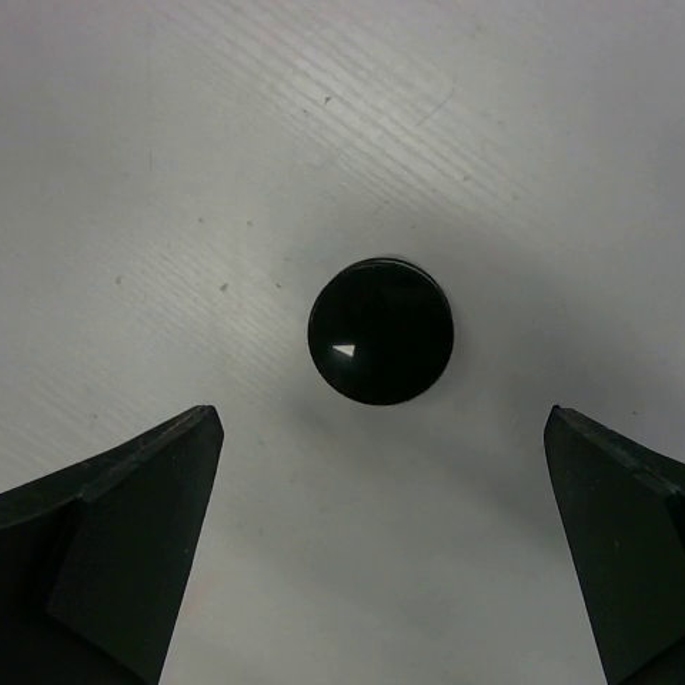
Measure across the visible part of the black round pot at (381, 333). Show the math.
Physical size ≈ 4.5 cm
Edges: (307, 331), (453, 331)
Size in the image = 453 − 307 = 146 px
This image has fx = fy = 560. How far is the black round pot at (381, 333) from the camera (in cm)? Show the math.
Depth = focal length × physical size ÷ size in the image = 560 × 4.5 ÷ 146 = 17.3 cm
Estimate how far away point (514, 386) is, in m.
0.20
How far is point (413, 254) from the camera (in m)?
0.20
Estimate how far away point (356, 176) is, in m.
0.19
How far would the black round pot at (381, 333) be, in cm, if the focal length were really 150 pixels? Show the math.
Depth = focal length × physical size ÷ size in the image = 150 × 4.5 ÷ 146 = 4.6 cm
